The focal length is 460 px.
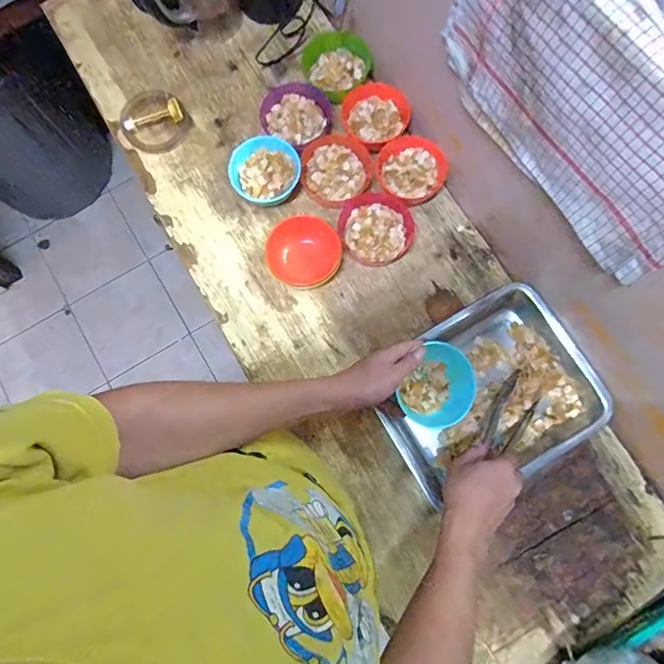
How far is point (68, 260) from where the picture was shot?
1.55 meters

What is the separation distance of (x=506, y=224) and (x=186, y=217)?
516 mm

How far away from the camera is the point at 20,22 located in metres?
0.91

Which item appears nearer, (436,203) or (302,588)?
(302,588)

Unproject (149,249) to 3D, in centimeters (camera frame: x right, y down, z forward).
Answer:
(-60.5, -27.4, 152.6)

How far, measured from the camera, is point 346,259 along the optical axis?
74.8cm

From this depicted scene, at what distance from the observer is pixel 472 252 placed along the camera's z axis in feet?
2.48

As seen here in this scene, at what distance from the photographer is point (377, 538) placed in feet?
2.17

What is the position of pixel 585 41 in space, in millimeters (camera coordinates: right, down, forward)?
(229, -263, 415)

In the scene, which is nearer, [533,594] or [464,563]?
[464,563]

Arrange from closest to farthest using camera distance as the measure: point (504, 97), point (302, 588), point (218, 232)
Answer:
point (302, 588) < point (504, 97) < point (218, 232)

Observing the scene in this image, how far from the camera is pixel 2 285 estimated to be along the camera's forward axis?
4.879ft

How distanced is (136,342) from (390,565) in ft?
3.84

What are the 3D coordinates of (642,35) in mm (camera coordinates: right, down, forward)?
(263, -251, 389)

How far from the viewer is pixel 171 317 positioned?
5.011 feet

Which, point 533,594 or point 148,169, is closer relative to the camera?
point 533,594

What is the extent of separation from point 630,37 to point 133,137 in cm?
71.8

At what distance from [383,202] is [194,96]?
0.40 metres

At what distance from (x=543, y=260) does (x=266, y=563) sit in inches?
22.44

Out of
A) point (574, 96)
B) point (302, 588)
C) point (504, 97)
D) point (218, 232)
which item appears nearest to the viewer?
point (302, 588)

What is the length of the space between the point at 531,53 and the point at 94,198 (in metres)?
1.58

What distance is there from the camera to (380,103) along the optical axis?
768mm

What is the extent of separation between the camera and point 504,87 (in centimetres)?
51.0
